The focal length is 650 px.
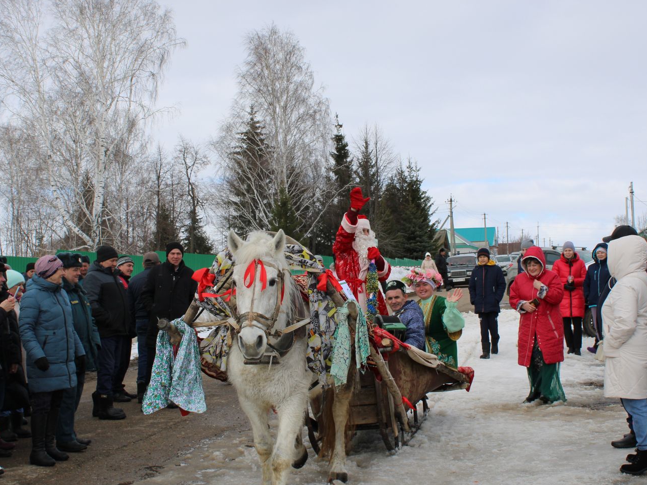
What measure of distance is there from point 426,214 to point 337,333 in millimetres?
44911

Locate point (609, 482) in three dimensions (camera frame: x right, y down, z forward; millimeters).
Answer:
(2167, 1819, 5046)

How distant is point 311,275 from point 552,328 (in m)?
4.08

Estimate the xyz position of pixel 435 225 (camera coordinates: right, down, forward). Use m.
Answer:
(8.80, -1.37, 51.68)

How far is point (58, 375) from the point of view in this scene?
6.02 meters

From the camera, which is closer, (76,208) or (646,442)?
(646,442)

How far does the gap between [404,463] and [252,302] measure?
8.37ft

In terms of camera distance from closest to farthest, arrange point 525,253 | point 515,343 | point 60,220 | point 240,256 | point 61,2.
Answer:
1. point 240,256
2. point 525,253
3. point 515,343
4. point 61,2
5. point 60,220

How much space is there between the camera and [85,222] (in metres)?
28.9

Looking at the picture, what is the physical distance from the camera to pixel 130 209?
128 feet

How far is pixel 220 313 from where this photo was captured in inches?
198

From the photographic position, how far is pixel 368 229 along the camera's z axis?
650cm

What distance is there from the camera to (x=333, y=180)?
1495 inches

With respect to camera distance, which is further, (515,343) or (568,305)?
(515,343)

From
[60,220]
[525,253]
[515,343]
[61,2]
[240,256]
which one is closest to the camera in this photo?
[240,256]

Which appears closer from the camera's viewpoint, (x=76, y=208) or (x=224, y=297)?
(x=224, y=297)

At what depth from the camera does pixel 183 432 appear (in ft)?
23.9

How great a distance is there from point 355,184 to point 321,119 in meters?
13.1

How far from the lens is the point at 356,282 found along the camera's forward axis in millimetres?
6587

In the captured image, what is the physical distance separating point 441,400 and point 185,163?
147 feet

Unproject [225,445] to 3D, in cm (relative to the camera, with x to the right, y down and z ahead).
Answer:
(-99, 205, 659)

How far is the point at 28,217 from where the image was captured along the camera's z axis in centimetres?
4240

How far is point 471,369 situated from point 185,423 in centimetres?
343
